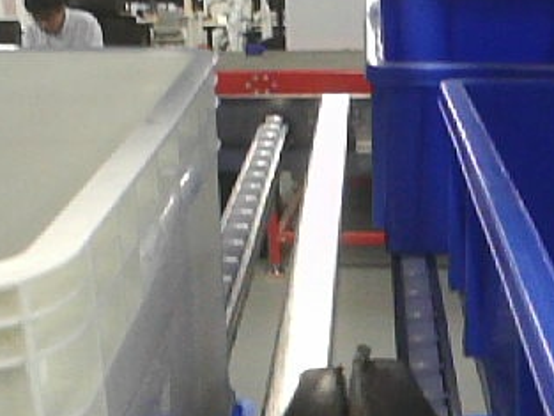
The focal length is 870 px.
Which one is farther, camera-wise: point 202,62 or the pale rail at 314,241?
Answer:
pale rail at 314,241
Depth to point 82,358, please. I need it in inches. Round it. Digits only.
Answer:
11
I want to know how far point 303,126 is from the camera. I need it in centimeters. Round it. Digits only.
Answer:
135
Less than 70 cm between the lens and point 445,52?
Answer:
no
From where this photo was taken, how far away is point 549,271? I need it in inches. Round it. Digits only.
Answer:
12
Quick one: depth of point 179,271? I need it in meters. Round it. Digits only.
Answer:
0.41
